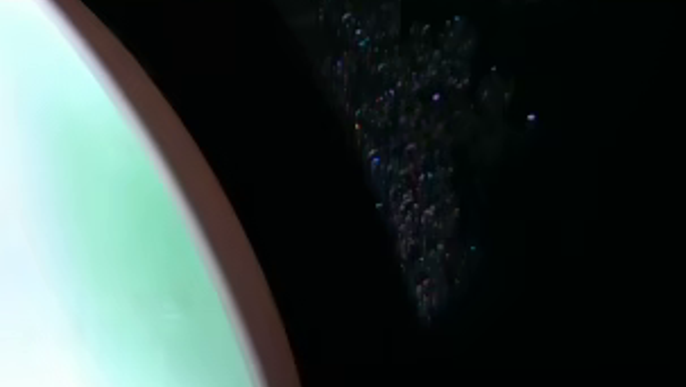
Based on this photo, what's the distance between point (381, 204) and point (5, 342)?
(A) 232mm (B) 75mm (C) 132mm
(B)

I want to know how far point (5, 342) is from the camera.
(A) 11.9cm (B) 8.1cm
(A)

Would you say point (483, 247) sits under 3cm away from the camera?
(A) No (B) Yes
(A)

